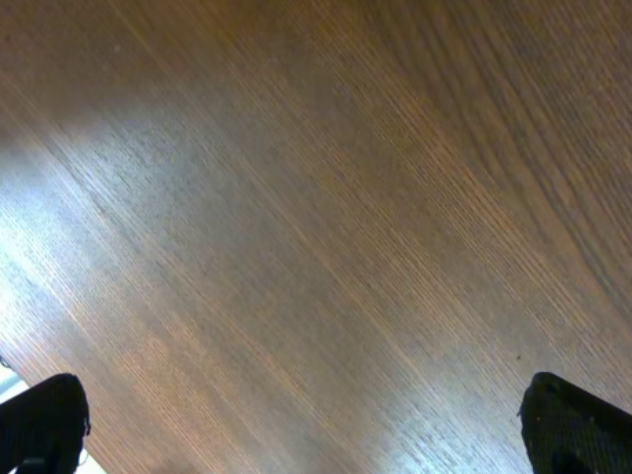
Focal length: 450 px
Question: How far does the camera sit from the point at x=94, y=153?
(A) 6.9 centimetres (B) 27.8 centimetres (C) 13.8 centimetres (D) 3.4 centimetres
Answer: B

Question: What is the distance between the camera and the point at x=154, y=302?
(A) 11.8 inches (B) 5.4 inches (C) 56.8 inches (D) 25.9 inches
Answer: A

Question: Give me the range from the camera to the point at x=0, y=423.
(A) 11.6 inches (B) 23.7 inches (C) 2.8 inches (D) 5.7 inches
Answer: C

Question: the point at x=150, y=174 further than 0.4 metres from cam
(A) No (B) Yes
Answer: A

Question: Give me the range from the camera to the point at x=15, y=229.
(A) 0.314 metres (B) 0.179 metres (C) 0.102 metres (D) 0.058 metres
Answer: A

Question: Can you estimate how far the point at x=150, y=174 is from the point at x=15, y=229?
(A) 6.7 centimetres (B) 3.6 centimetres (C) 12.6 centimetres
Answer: C

